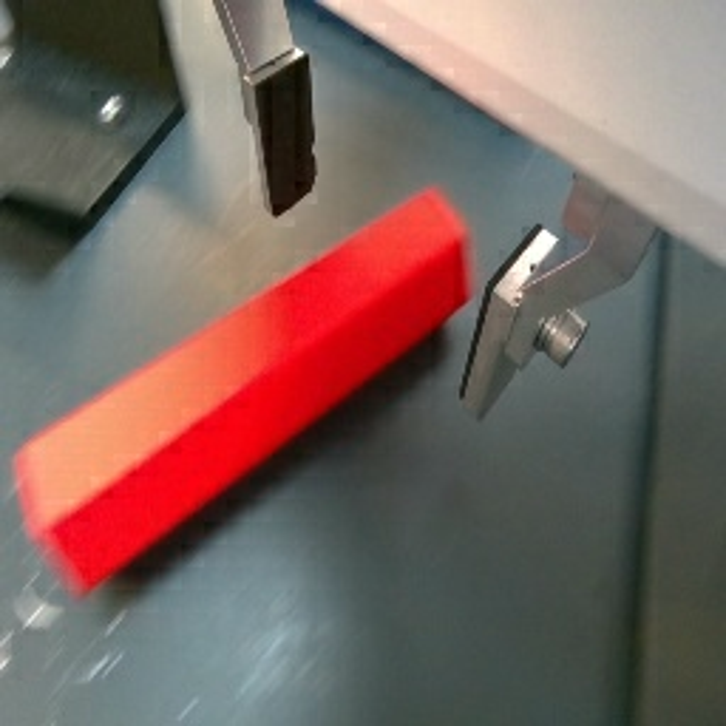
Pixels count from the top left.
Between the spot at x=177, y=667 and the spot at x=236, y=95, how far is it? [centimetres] 22.0
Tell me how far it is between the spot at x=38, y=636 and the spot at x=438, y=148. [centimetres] 23.0
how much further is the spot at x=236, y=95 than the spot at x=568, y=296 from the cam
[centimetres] 14.9
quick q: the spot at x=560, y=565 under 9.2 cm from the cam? No.
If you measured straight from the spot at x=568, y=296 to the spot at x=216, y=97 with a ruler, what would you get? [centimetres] 22.0
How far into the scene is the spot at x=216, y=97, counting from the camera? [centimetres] 25.1
